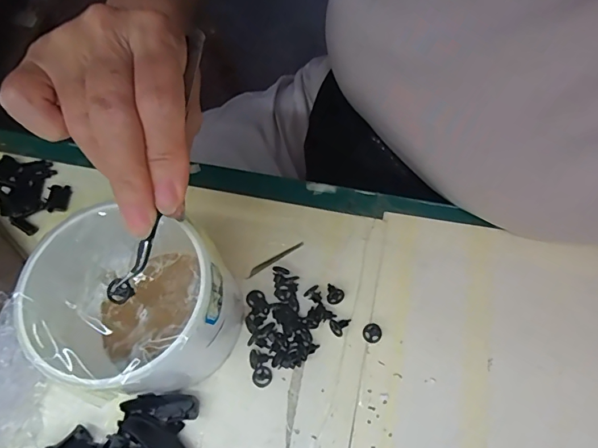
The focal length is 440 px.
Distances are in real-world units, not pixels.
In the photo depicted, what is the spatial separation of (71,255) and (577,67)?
0.235m

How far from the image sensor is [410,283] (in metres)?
0.261

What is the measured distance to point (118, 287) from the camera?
0.640ft

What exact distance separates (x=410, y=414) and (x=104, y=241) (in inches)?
7.06

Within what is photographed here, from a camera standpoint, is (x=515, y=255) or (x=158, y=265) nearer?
(x=158, y=265)

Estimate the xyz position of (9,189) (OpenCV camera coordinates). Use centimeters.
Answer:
(-19.0, -2.2, 30.4)

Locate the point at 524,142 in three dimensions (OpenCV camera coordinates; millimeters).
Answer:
(111, -40, 209)

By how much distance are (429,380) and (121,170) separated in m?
0.188

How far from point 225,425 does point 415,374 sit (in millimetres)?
108

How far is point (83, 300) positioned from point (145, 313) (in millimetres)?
28

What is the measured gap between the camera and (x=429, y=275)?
0.262 meters

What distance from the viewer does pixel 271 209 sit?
0.288 metres

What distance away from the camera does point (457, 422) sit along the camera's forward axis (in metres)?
0.229

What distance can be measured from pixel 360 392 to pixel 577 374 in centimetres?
12.0

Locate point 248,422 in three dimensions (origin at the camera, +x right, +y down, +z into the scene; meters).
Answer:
(-0.027, 0.109, 0.239)

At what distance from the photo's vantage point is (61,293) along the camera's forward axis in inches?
8.03

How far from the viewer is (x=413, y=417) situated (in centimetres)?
23.1

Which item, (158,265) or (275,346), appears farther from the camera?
(275,346)

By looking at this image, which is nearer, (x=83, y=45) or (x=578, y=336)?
(x=83, y=45)

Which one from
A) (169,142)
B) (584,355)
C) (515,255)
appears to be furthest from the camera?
(515,255)

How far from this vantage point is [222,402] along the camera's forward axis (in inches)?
9.59

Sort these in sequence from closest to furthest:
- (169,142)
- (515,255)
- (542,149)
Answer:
(169,142)
(542,149)
(515,255)

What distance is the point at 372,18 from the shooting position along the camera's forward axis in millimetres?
249
